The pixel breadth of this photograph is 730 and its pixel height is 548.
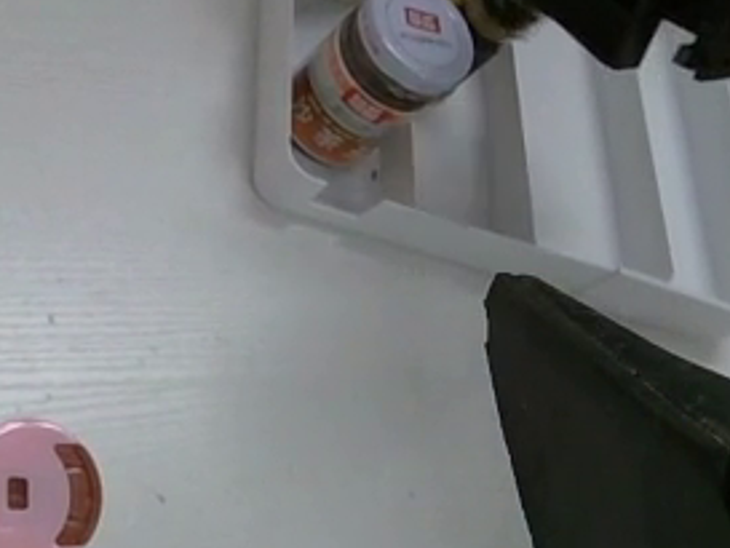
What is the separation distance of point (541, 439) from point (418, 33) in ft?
1.286

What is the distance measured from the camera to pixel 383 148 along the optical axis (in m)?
0.584

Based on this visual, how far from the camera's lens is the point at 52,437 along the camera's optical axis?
1.044ft

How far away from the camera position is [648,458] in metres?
0.102

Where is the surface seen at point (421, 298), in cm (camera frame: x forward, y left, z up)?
(57.3, -2.8, -1.2)

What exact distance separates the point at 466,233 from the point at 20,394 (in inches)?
9.84

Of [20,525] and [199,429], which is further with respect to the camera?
[199,429]

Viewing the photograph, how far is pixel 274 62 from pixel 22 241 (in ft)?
0.574

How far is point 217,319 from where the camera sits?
494mm

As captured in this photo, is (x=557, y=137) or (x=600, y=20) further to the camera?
(x=557, y=137)

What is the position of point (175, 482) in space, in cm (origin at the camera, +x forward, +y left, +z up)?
(45.2, 8.2, -8.9)

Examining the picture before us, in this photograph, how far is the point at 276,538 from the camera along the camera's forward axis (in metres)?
0.471

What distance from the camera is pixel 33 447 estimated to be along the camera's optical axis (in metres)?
0.314

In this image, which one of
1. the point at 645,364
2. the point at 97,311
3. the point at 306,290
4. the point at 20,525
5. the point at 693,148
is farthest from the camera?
the point at 693,148

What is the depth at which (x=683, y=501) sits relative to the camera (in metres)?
0.095

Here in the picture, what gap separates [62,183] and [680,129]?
0.472 m

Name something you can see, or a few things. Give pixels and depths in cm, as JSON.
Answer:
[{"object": "pink-capped jar", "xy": [22, 503], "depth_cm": 30.6}]

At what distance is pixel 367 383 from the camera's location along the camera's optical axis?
1.743ft
